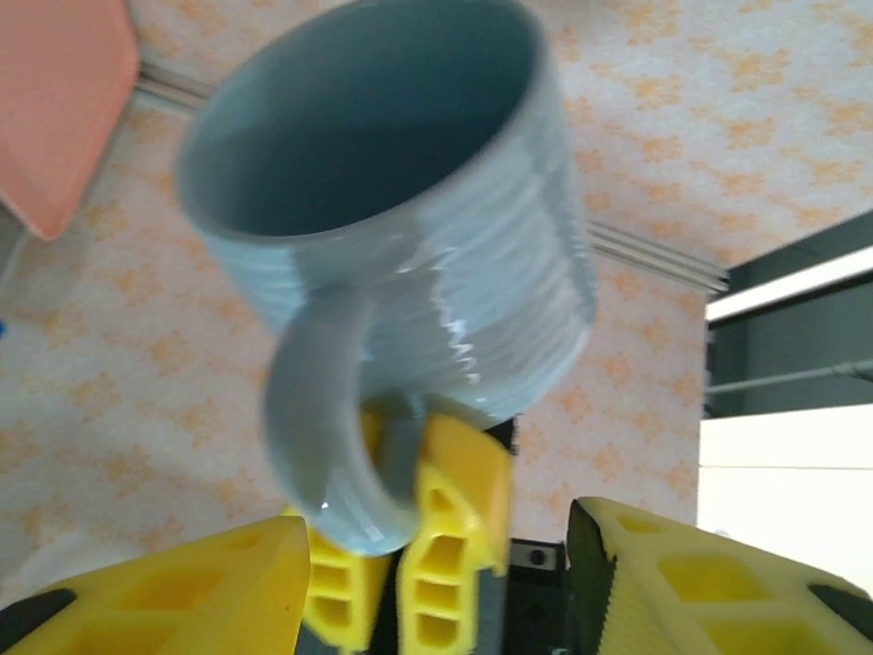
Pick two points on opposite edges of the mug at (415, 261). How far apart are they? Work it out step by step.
True size ≈ 7.9 cm
Endpoints: (260, 315), (580, 205)
Size in pixels = √((580 - 260)² + (315 - 205)²) = 338 px
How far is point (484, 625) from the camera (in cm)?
13.3
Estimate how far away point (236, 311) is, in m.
0.69
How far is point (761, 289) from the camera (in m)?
2.73
